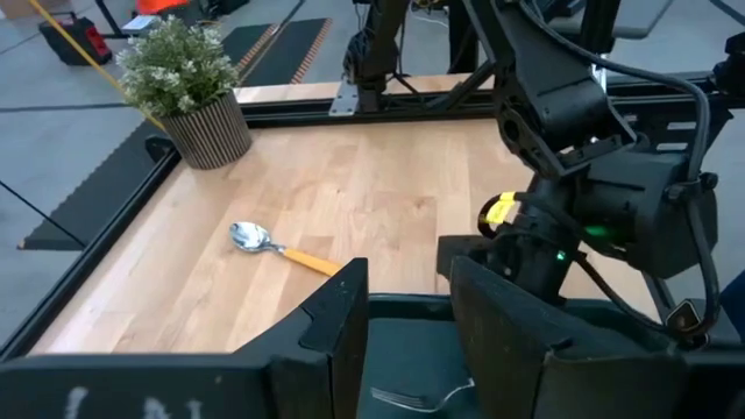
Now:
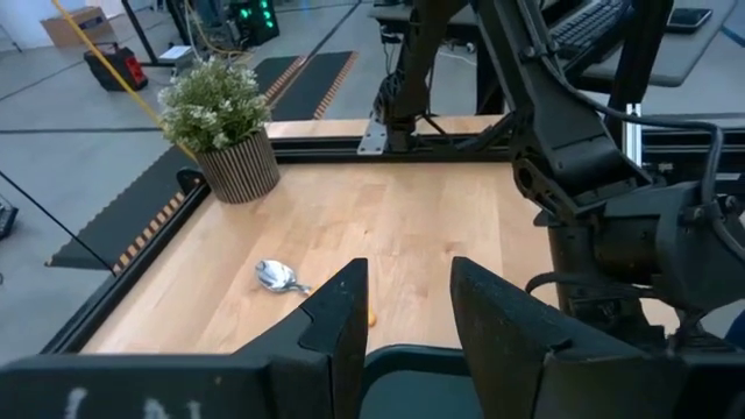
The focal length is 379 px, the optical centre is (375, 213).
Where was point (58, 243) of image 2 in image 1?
[30, 226]
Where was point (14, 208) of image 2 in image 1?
out of view
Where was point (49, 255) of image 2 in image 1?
[21, 238]
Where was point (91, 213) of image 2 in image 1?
[62, 194]
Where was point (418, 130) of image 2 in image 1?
[389, 90]
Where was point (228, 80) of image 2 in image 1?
[190, 40]
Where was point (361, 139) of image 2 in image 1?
[332, 101]
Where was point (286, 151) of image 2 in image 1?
[258, 116]
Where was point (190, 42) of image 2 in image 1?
[154, 11]
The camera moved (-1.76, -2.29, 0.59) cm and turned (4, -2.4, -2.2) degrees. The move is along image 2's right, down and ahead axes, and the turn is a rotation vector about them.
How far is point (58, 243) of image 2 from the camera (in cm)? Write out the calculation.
In image 1: (30, 226)
Lens distortion: small
Corrected for the turn = (30, 226) rotated by (-4, 2.4, 2.2) degrees = (56, 239)
Disparity in y = 239 - 243 = -4 px, too small to triangulate
Depth by eye ≈ 206.4 cm
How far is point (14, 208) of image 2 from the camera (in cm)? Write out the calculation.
In image 1: out of view, so can't triangulate
Depth by eye ≈ 231.8 cm
